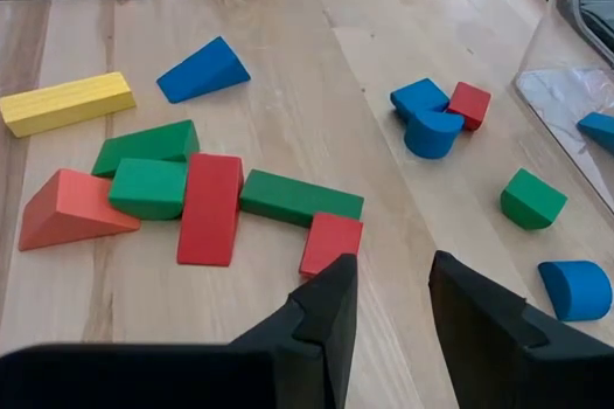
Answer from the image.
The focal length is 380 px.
How far should the hand move laterally to line up with the small red cube at (469,101)? Round it. right: 7 centimeters
vertical gripper-frame offset to the small red cube at (469,101)? Round it. up: 2 centimeters
How far is the small red cube at (469,101) from where the picture was taken? Round it. 31 centimeters
Which way, and how far, should the hand shift sideways to be centered on the chunky green block at (278,198)? Round it. left: 6 centimeters
What is the current distance between the fingertips and the green cube at (531,203)? Round it. 18 centimeters
Give me the depth of the chunky green block at (278,198). Round it. 23 centimeters
